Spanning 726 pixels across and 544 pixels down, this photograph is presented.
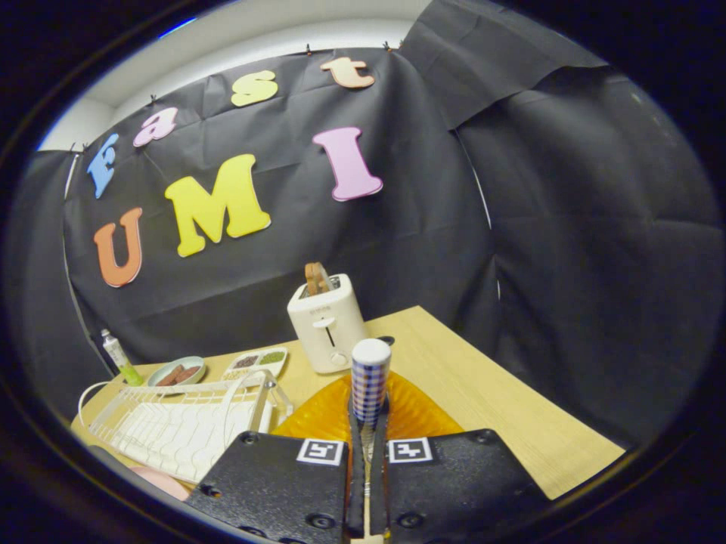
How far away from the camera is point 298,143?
687mm

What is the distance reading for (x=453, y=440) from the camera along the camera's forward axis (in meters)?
0.058

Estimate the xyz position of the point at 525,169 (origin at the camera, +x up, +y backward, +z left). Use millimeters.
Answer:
(336, -510, -455)

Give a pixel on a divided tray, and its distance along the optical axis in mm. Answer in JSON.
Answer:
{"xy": [256, 361], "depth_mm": 518}

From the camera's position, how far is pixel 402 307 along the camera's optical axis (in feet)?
2.619

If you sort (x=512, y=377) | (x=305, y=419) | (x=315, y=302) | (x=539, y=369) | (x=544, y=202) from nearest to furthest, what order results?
(x=305, y=419)
(x=512, y=377)
(x=315, y=302)
(x=544, y=202)
(x=539, y=369)

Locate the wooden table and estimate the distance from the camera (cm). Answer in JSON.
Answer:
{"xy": [513, 408], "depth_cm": 20.3}

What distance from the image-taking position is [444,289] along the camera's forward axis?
80.4cm

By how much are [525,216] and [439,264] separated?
34.6 centimetres

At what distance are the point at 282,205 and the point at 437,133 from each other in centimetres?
62.1

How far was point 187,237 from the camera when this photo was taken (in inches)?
25.18

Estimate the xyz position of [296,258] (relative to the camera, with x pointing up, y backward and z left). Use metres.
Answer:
(0.046, -0.715, 0.201)

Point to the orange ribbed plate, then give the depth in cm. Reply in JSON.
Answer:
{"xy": [419, 412], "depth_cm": 8.8}

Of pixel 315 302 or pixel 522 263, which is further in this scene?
pixel 522 263

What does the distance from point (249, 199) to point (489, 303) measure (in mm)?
937

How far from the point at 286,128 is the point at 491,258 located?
905mm

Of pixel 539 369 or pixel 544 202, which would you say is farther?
pixel 539 369

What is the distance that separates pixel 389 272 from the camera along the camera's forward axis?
2.552 ft

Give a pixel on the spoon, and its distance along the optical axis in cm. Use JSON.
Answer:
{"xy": [370, 378], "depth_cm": 8.2}

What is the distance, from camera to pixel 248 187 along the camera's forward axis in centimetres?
67.2

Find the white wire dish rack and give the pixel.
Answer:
(181,427)

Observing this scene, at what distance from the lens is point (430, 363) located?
14.30 inches

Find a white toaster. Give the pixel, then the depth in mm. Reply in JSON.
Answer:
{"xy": [328, 325], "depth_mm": 390}
